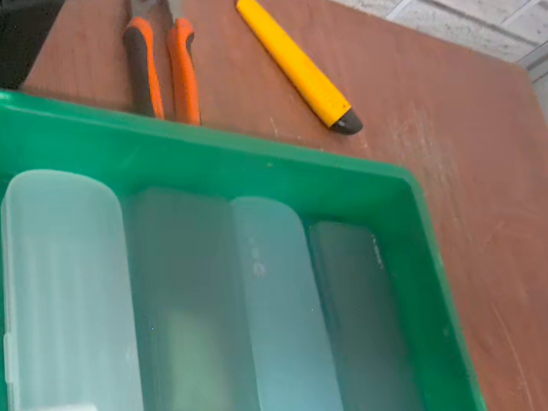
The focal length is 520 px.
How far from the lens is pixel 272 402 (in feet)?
1.090

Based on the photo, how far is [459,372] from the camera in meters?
0.407

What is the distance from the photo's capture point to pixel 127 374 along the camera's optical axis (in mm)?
276

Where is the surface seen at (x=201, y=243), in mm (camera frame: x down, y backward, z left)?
(24, -344, 48)

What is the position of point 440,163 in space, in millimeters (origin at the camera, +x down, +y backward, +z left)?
(-33, -643, -163)

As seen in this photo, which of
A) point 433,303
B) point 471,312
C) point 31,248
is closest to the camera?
point 31,248

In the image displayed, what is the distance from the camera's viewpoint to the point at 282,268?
387 mm

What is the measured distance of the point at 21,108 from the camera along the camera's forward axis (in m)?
0.255

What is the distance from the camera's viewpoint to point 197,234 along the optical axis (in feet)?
1.130

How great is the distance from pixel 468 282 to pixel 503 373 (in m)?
0.086

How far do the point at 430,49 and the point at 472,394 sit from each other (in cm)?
44.2

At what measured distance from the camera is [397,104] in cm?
63.8

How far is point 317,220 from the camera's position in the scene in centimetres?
45.3

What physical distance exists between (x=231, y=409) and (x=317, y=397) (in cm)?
7.5

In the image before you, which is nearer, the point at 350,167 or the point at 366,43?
the point at 350,167

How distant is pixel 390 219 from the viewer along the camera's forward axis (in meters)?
0.460

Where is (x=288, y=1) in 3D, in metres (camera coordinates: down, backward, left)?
(-0.183, -0.584, -0.004)

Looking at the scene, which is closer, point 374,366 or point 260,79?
point 374,366

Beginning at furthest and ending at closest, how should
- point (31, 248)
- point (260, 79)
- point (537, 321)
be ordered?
point (537, 321) → point (260, 79) → point (31, 248)

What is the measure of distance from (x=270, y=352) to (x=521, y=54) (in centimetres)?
68.2

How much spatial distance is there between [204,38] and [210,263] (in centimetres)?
21.8

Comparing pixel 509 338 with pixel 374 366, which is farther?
pixel 509 338

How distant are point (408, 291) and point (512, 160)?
36.5cm
